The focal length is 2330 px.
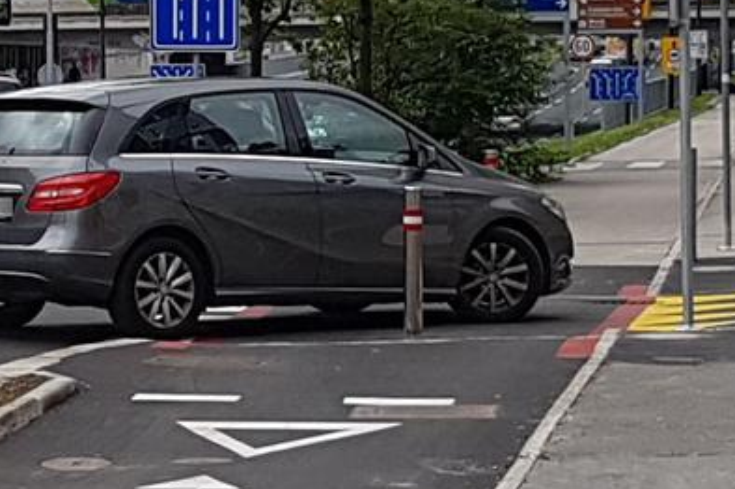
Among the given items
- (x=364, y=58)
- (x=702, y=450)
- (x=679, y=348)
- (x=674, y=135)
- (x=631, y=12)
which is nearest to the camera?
(x=702, y=450)

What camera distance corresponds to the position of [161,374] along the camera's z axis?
1325 centimetres

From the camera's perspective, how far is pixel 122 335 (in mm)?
15006

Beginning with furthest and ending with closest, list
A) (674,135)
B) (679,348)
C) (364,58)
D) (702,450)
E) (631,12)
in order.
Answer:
(674,135)
(631,12)
(364,58)
(679,348)
(702,450)

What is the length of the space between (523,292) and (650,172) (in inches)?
901

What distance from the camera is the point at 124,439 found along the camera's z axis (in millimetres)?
11080

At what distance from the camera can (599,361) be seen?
1360 cm

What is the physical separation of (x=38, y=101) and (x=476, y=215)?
319 cm

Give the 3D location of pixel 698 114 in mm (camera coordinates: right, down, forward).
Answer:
(9356, -3668, 66210)

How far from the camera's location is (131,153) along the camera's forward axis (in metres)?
14.8

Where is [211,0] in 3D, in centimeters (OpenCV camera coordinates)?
(-148, -232, 2213)

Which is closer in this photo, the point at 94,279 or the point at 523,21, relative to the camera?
the point at 94,279

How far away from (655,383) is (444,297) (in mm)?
3738

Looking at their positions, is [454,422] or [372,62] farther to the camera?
[372,62]

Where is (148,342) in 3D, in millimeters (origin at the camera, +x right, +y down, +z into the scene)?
(-1383, 618, 14701)

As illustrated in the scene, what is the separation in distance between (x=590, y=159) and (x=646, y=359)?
30.6 meters

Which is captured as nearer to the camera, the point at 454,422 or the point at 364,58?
the point at 454,422

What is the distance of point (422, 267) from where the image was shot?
15.5 metres

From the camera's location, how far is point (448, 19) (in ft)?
104

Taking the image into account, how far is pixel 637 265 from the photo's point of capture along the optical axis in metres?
21.9

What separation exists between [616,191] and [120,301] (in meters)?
19.5

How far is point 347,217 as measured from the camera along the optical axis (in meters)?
15.6

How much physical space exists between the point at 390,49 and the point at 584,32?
2185cm
